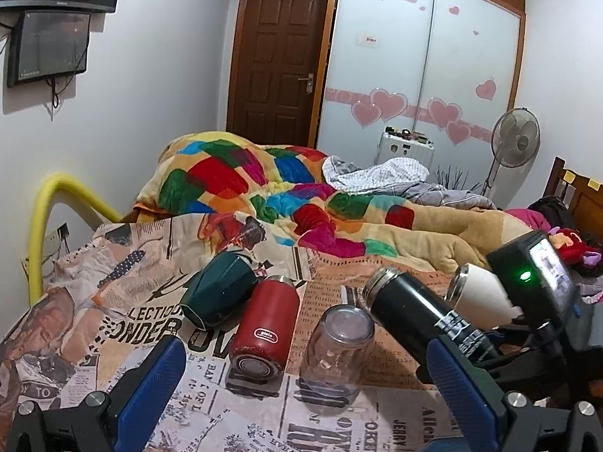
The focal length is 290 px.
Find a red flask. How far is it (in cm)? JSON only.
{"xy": [259, 348], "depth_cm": 25.9}
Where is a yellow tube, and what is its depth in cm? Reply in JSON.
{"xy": [64, 183], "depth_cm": 88.0}
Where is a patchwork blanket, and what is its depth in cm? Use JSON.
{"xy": [218, 174], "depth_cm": 73.8}
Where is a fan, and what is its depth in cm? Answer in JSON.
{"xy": [516, 138], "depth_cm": 133.3}
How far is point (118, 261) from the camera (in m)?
0.531
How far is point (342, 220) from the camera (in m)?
0.826
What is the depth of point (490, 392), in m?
0.068
